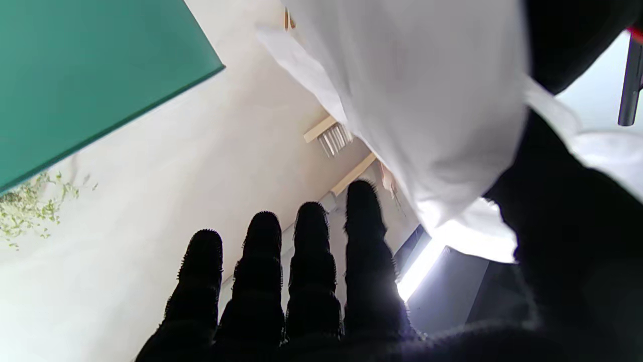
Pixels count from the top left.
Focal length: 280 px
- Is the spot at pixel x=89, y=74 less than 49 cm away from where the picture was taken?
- yep
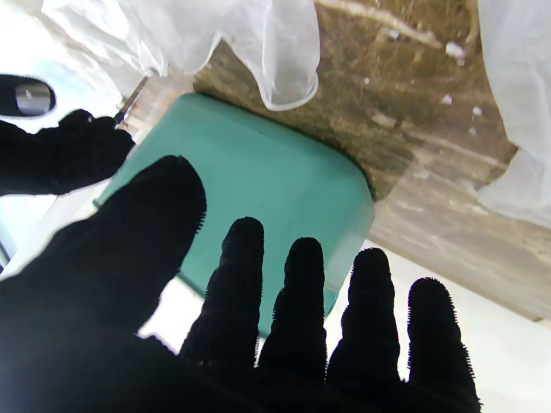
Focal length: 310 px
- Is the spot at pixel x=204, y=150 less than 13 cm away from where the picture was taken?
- nope
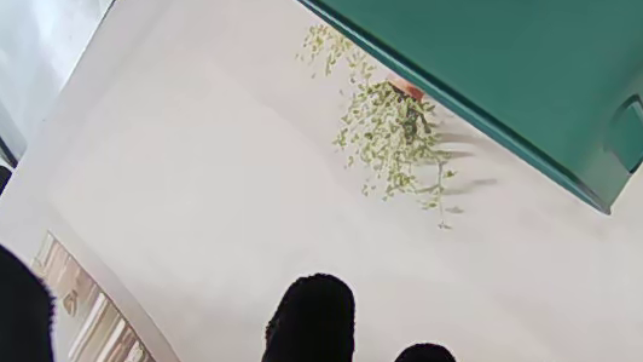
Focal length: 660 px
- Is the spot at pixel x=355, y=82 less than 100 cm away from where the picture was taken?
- yep
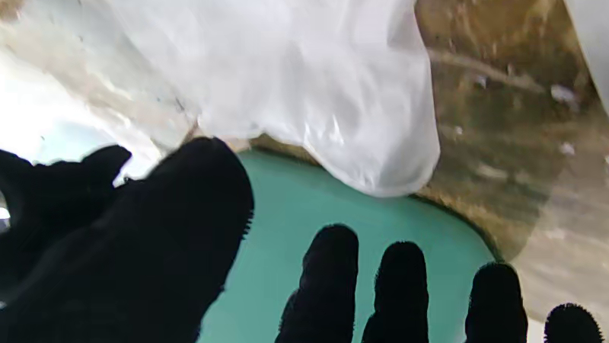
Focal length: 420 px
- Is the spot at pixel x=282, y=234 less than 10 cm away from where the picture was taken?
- nope
